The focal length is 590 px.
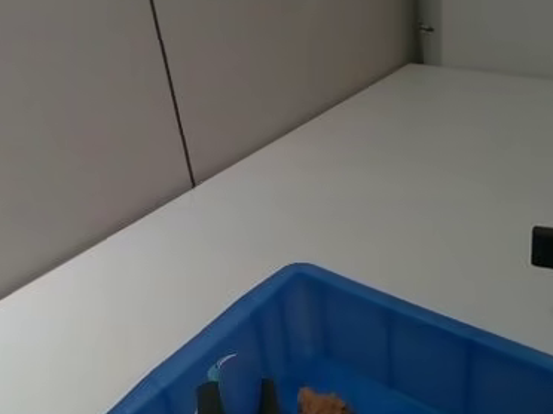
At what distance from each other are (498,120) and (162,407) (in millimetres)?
526

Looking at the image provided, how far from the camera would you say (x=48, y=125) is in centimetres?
48.8

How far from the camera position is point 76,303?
46.9cm

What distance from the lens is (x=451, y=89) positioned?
2.525 ft

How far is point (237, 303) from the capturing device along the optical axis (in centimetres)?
34.2

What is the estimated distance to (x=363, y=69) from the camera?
2.642 feet

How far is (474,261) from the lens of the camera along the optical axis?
0.47 meters

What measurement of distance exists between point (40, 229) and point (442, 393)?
357 mm

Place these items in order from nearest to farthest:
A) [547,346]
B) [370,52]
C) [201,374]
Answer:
[201,374], [547,346], [370,52]

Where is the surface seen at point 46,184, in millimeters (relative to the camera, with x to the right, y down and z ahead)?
(-205, -20, 502)

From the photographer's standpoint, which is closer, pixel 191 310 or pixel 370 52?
pixel 191 310

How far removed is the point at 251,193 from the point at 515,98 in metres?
0.35

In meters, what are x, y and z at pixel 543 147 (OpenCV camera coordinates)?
(0.264, -0.060, 0.617)

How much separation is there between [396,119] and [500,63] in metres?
0.18

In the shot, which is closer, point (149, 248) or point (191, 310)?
point (191, 310)

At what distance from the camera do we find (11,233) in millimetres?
487

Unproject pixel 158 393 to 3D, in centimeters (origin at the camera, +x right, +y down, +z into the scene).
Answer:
(-6.0, 9.4, 29.1)

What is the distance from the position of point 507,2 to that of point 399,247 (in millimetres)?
418

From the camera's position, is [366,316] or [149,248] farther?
[149,248]

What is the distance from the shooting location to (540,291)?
0.44 meters

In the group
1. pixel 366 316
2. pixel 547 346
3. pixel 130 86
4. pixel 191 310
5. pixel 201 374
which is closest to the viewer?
pixel 201 374

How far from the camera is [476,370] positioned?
0.31 m

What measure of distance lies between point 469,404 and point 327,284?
0.321 feet
